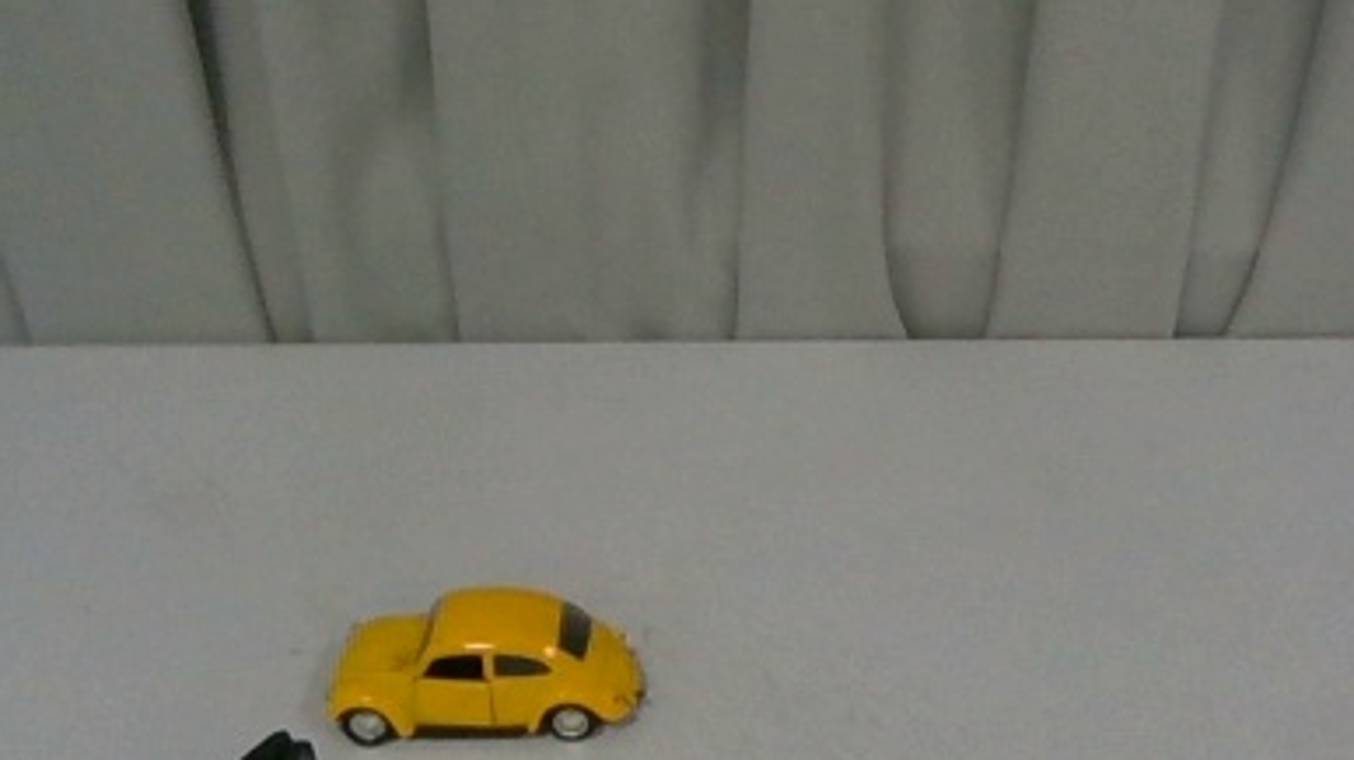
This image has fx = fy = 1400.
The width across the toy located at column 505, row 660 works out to 43 mm.
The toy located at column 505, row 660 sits 416 mm from the camera.
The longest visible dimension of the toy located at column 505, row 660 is 93 mm.
